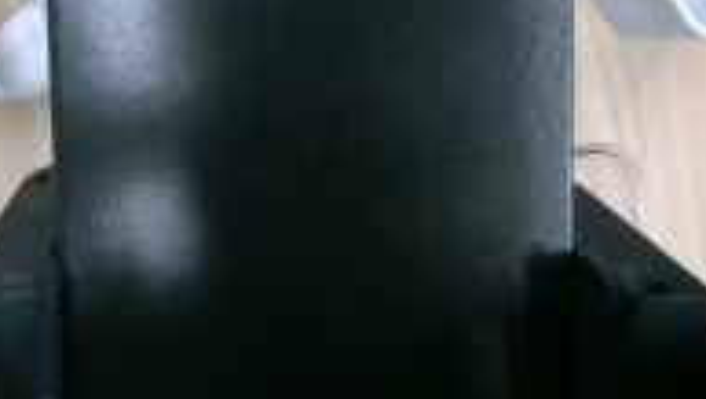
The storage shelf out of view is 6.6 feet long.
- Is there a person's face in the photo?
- No, there isn't.
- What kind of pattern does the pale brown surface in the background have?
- It has a light wood-grain pattern.
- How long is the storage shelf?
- 6.6 feet
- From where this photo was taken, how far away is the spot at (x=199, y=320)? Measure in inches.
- 2.7 inches
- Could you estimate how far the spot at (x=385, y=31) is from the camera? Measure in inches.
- 2.7 inches
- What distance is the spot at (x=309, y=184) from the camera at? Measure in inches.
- 2.7 inches
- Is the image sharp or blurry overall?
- Blurry
